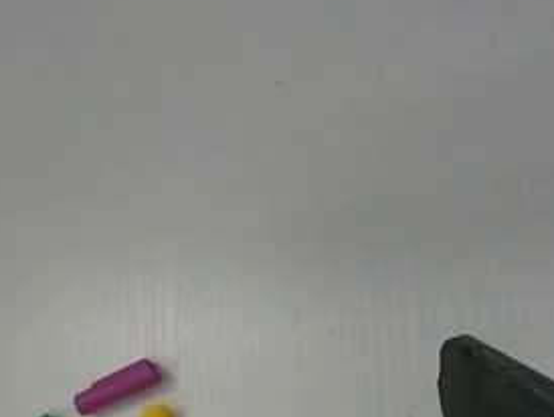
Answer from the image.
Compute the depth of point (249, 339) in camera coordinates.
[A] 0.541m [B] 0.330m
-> B
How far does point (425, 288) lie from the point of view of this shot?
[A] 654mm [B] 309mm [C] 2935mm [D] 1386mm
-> B
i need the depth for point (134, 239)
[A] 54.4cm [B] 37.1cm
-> B
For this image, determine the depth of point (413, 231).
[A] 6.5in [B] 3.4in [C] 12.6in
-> C
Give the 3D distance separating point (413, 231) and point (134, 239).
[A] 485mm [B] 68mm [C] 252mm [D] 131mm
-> D
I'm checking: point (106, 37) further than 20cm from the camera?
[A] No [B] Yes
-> B
